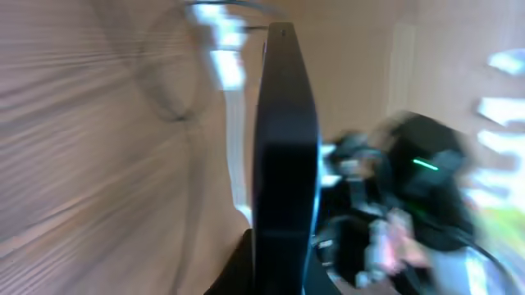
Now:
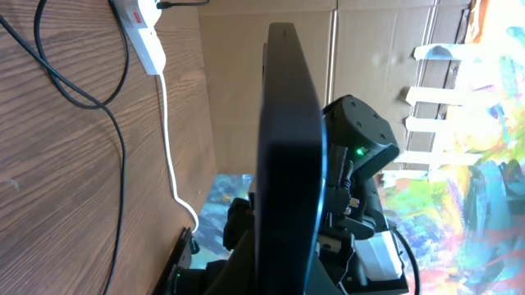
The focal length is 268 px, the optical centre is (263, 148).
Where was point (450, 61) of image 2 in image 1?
out of view
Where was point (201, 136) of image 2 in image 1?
hidden
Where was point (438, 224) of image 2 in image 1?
[522, 254]
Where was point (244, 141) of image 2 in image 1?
hidden
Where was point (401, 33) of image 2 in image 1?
[473, 40]
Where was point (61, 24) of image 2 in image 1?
[157, 54]
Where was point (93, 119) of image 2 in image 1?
[176, 132]
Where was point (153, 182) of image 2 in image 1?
[219, 190]
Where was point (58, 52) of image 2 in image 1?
[154, 76]
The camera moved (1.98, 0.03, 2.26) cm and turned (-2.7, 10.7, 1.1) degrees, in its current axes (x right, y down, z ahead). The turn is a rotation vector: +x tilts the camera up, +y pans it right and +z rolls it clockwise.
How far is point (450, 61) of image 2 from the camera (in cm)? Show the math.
Same point in image 1: out of view, so can't triangulate
Estimated depth ≈ 83.8 cm
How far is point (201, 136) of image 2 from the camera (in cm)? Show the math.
Same point in image 1: hidden, so can't triangulate
Estimated depth ≈ 86.1 cm
